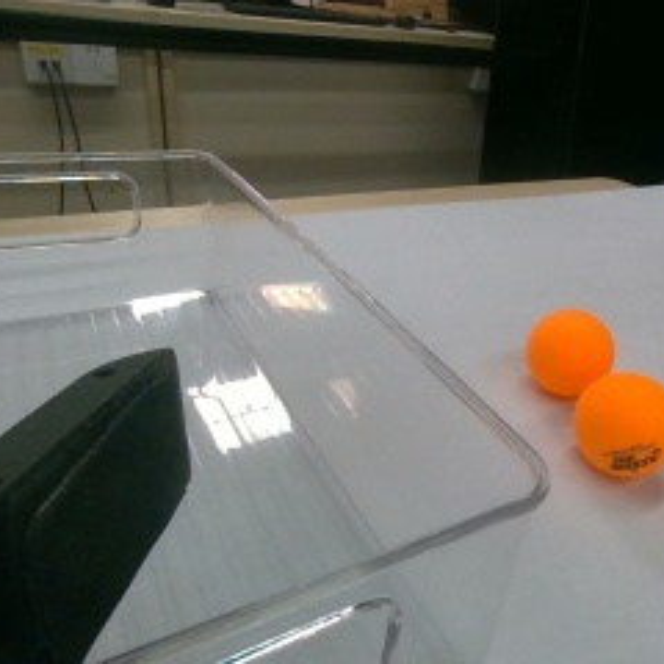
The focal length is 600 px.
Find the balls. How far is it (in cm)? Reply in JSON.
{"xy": [571, 349], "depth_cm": 26.3}
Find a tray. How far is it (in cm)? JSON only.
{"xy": [474, 427], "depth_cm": 13.3}
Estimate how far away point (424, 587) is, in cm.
10.8
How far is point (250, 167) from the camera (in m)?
1.561
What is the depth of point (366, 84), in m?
1.622
